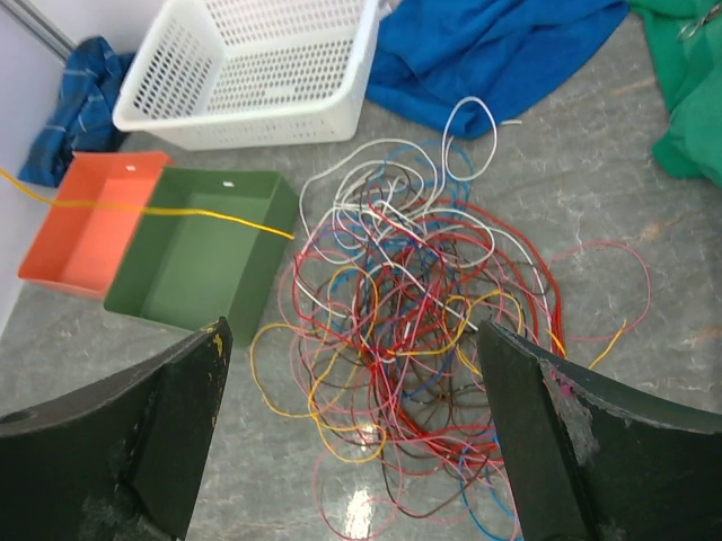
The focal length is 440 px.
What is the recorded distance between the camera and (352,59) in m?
0.465

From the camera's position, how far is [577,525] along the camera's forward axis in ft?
0.276

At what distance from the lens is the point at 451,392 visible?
1.331 feet

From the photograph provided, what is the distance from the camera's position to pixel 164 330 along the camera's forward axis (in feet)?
1.793

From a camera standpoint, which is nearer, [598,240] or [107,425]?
[107,425]

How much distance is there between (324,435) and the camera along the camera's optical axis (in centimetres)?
43.0

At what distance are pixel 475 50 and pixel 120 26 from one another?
1.981 feet

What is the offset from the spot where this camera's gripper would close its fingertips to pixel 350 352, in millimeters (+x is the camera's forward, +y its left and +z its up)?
(304, 7, -62)

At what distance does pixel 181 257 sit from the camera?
0.581 meters

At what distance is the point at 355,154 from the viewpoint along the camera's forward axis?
0.550 meters

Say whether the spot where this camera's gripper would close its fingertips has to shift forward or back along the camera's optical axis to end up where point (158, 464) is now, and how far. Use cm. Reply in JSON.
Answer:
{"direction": "back", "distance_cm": 5.3}

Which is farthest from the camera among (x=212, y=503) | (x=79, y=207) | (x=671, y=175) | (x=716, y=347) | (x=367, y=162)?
(x=79, y=207)

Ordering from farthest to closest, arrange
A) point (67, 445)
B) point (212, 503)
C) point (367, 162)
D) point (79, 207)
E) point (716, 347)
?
point (79, 207)
point (367, 162)
point (212, 503)
point (716, 347)
point (67, 445)

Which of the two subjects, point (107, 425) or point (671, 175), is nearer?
point (107, 425)

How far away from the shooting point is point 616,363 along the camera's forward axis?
0.372 metres

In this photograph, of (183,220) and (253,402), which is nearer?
(253,402)

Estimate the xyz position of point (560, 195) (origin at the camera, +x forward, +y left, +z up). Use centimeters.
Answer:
(44.5, -20.4, 7.7)

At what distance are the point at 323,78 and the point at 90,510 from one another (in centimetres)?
62.5

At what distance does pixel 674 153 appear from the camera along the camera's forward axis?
0.396m

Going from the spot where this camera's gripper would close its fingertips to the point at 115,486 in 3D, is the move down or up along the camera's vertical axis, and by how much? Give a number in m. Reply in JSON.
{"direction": "down", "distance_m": 0.019}

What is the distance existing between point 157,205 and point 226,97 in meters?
0.216

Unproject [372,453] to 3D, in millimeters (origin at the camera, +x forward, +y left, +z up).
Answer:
(409, -13, -169)

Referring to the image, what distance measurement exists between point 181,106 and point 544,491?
27.59 inches

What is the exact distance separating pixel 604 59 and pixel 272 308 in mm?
467

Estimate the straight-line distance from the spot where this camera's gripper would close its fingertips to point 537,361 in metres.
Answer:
0.063

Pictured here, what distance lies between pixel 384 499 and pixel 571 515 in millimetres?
342

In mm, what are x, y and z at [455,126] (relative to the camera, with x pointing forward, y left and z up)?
(491, -107, 162)
